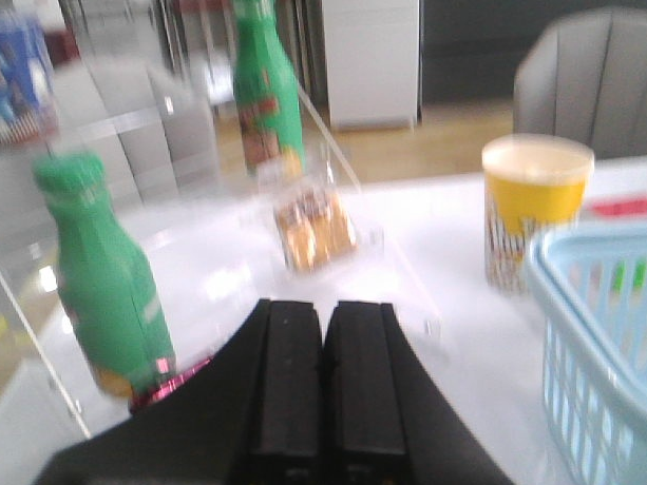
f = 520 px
Query: Give me the range from the camera to the surface at (459,310). Answer in centimetres.
Result: Approximately 64.3 centimeters
Query: Give me the range from the camera to the surface at (451,217). Answer in centimetres.
Result: Approximately 83.0 centimeters
Query: Give me the range from the camera to the surface at (558,470). Answer in centimetres.
Result: Approximately 45.5 centimeters
Query: Give me the range from the camera to the surface at (378,468). Answer in centimetres.
Result: Approximately 7.3 centimeters
Query: Give me the range from the camera to the surface at (500,422). Answer in centimetres.
Result: Approximately 50.4 centimeters
